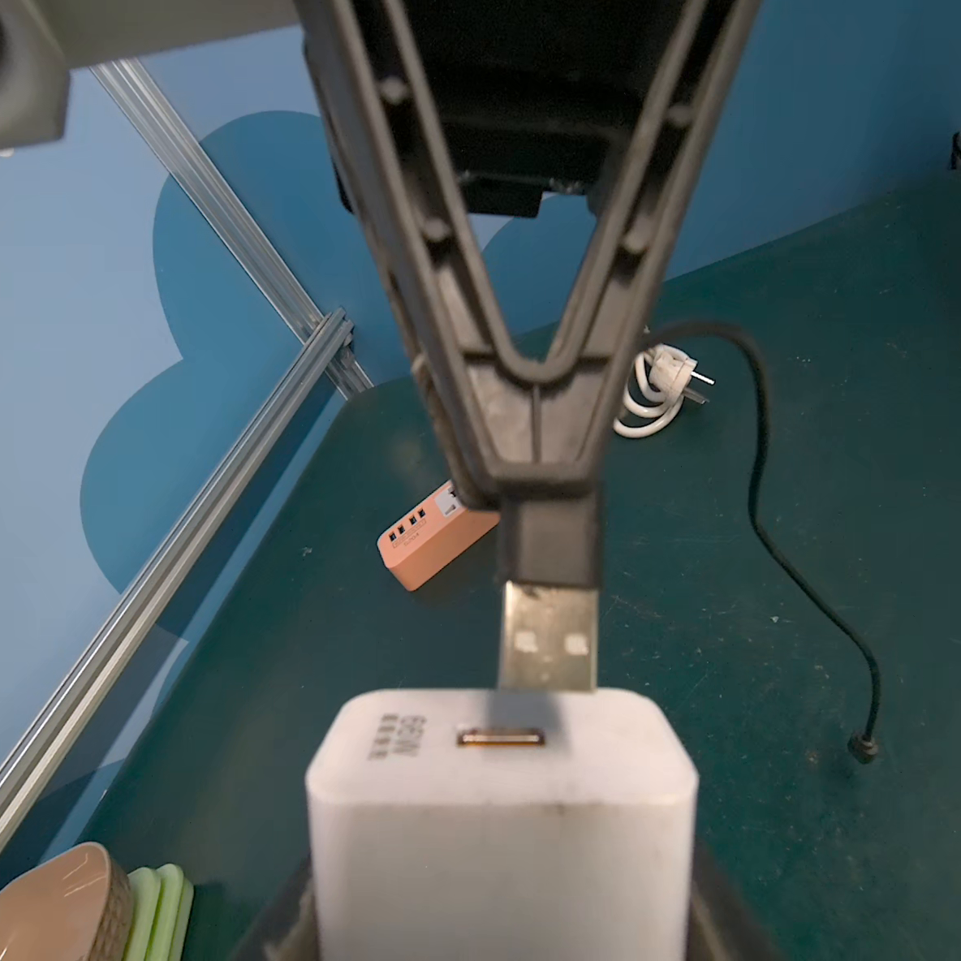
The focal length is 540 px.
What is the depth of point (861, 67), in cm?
41.6
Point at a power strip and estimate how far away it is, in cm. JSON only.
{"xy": [433, 548], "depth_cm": 42.6}
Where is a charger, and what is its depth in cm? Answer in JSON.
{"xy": [501, 823], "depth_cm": 6.3}
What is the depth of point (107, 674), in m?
0.476
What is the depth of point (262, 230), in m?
0.662
